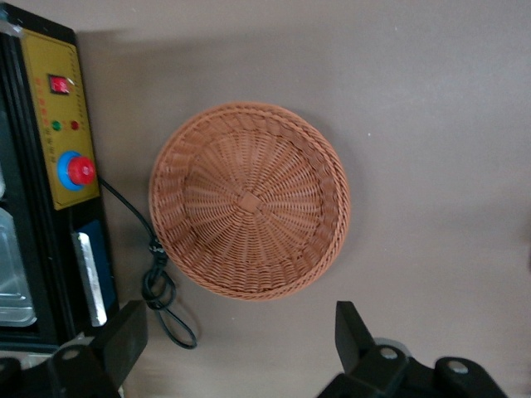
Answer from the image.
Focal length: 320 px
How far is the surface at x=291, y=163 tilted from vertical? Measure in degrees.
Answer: 86 deg
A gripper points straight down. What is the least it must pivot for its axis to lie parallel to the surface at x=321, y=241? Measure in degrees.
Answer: 33 deg
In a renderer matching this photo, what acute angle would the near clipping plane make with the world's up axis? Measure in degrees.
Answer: 74 deg
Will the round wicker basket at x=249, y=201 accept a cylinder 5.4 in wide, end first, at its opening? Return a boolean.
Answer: true
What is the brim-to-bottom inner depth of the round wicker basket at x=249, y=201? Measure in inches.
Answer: 1.7 in
